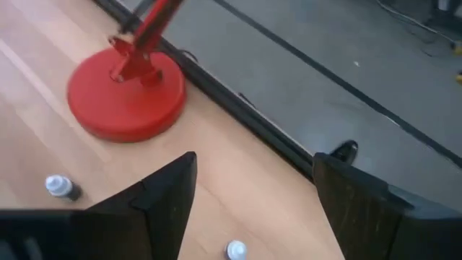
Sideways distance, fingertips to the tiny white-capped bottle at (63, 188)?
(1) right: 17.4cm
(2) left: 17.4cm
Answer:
(2) left: 17.4cm
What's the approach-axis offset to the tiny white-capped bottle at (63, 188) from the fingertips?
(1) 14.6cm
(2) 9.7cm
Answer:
(2) 9.7cm
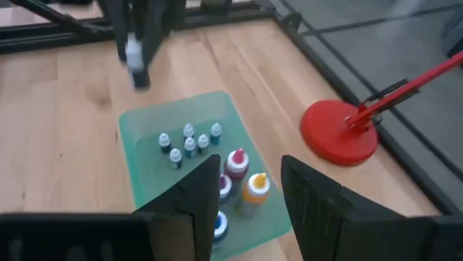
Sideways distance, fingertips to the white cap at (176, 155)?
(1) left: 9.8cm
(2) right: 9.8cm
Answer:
(1) left: 9.8cm
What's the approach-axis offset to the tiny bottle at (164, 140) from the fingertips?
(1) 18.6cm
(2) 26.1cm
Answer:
(2) 26.1cm
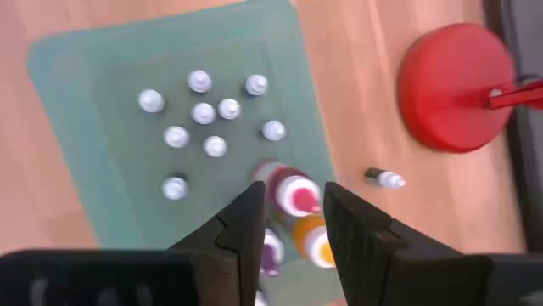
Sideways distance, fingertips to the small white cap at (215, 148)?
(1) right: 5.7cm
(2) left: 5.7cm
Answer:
(2) left: 5.7cm
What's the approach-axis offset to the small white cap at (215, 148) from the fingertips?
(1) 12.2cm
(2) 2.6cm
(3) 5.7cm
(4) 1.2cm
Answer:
(1) 12.2cm
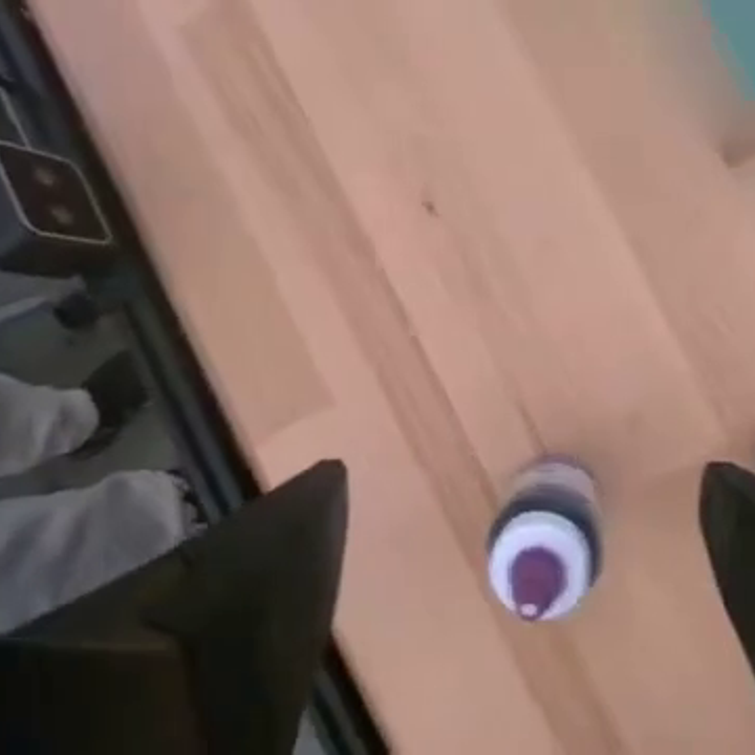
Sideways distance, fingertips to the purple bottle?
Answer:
Right: 0.8cm
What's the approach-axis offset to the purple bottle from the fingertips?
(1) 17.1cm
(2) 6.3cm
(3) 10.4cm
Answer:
(2) 6.3cm
